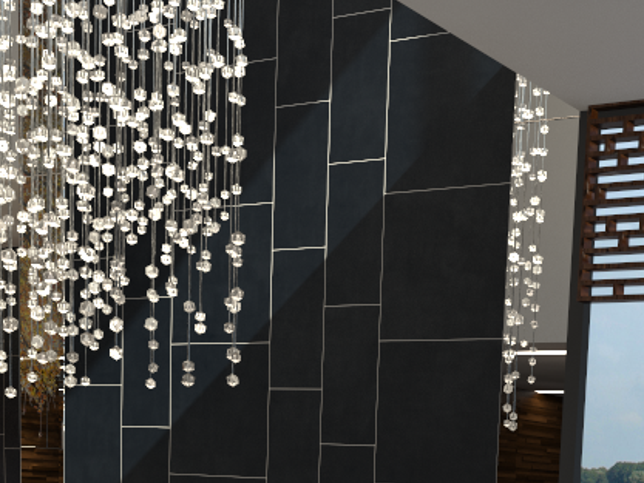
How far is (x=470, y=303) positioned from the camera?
5.22 meters

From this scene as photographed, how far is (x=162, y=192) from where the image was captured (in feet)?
20.5

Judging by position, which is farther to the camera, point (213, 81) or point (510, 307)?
point (213, 81)

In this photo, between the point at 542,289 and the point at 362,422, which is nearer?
the point at 542,289

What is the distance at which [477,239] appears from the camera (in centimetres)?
525

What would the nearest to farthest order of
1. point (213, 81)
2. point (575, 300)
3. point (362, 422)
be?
point (575, 300)
point (362, 422)
point (213, 81)

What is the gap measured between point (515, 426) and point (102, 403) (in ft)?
7.07

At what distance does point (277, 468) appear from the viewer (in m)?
5.66

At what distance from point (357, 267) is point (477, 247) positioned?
0.55m

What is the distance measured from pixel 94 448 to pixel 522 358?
225 cm

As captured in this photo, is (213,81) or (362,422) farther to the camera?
(213,81)

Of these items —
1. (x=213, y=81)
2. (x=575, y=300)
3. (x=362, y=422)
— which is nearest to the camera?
(x=575, y=300)

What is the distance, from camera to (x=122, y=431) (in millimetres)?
6227

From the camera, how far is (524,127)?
521 centimetres

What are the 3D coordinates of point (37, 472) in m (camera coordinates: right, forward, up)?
(-1.36, 6.52, -1.07)

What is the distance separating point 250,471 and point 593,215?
183 centimetres

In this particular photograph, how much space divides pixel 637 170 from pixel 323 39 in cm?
157

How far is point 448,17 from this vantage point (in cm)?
422

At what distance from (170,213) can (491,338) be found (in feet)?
5.65

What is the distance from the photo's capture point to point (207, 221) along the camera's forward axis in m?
5.41

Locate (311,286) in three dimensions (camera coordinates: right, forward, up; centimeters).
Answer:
(-5, 570, -18)

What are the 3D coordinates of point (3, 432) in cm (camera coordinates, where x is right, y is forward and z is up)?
(-198, 864, -117)

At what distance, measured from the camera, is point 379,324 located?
5.46m
